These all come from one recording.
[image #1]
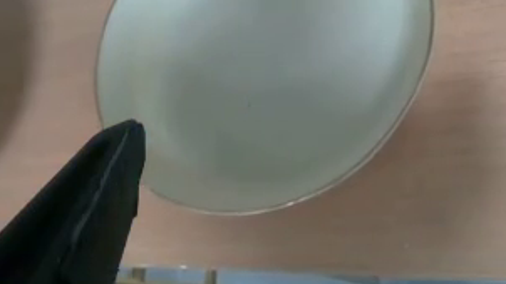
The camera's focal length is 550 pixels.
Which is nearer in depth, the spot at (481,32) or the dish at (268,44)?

The spot at (481,32)

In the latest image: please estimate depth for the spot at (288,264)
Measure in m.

0.217 m

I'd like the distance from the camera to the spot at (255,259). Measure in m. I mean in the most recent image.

0.224 m

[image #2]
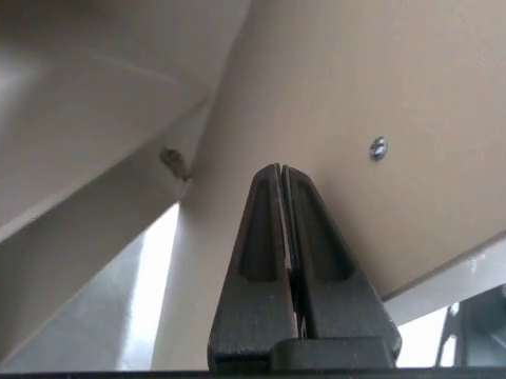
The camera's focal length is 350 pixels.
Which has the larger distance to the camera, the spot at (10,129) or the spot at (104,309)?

The spot at (104,309)

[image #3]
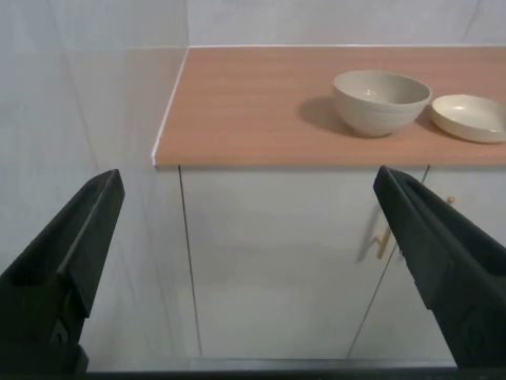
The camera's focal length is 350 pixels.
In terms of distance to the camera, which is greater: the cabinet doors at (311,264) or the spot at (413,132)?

The cabinet doors at (311,264)

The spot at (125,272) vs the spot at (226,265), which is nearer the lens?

The spot at (125,272)

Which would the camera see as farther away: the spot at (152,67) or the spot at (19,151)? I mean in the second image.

The spot at (152,67)

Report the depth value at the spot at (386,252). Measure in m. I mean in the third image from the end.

0.203 m

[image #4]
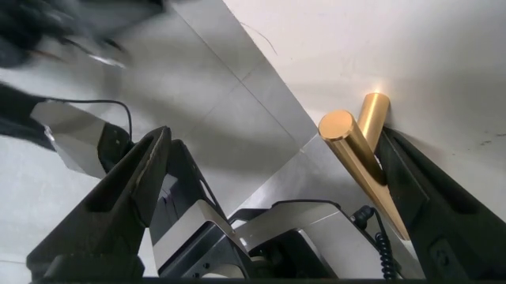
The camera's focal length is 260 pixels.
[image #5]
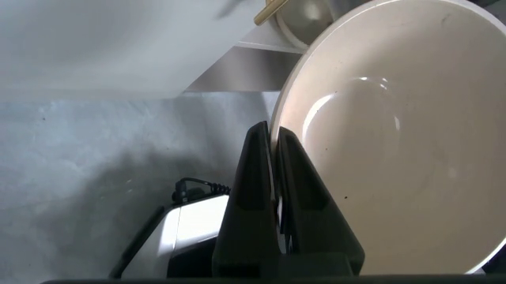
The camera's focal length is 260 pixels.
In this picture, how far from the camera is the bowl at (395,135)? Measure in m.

0.166 m

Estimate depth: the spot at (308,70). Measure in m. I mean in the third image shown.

0.788 m

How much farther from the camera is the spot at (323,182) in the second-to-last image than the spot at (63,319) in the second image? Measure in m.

0.270 m

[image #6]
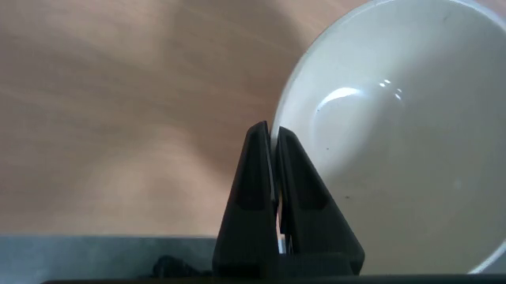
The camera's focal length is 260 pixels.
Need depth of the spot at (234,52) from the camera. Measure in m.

0.182 m

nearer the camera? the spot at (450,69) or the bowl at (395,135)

The spot at (450,69)

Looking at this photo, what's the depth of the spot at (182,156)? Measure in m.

0.148 m

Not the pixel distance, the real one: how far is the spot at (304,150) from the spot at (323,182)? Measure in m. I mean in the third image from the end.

0.140 m

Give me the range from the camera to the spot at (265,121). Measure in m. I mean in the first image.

0.247 m

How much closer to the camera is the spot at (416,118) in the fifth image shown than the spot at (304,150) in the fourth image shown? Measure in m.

0.792 m

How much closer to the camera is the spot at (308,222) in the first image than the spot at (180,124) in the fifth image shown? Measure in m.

0.555 m

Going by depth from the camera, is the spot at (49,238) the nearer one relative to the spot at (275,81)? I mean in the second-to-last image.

Yes

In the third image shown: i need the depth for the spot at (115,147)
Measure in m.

0.310 m

